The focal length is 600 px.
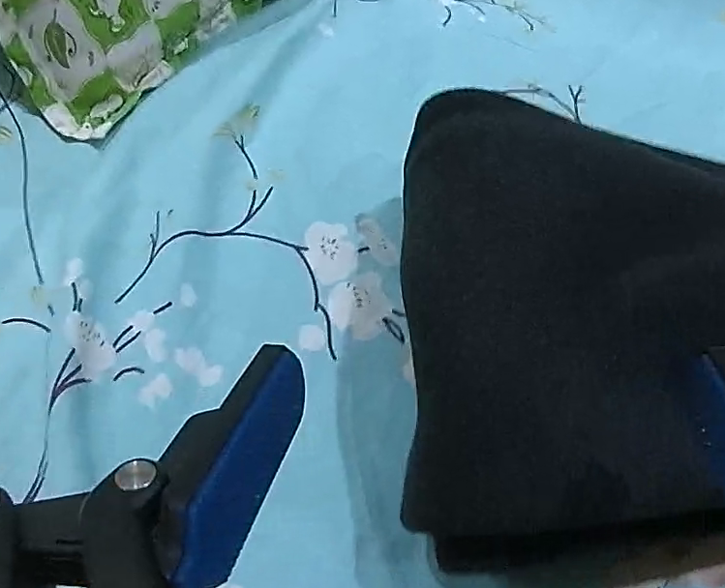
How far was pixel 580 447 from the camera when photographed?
0.140m

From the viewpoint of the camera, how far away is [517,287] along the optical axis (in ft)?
0.551

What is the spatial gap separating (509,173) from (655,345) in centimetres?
7.3

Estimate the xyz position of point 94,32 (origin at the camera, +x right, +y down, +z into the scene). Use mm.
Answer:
(-151, -129, 275)

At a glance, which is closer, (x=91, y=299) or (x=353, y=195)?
(x=91, y=299)

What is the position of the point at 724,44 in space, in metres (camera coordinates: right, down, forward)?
(0.274, -0.187, 0.366)

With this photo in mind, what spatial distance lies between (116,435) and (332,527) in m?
0.077

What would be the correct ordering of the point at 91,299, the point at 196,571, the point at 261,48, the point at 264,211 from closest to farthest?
the point at 196,571
the point at 91,299
the point at 264,211
the point at 261,48

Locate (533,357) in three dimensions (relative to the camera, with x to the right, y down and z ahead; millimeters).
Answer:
(45, 18, 156)

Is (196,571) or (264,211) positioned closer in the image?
(196,571)

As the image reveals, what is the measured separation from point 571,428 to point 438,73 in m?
0.245

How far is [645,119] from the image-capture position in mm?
308

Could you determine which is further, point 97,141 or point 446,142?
point 97,141

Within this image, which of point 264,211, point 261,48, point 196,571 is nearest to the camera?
point 196,571

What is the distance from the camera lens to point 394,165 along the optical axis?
27.9 cm

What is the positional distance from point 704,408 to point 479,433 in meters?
0.058

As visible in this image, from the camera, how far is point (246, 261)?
240 millimetres

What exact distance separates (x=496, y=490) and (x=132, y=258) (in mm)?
169

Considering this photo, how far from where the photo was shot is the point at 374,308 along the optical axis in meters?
0.229

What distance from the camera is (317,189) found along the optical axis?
267 mm

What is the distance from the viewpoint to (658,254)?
0.182m

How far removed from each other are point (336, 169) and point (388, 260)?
0.058m

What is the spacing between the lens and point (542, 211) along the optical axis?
0.595ft
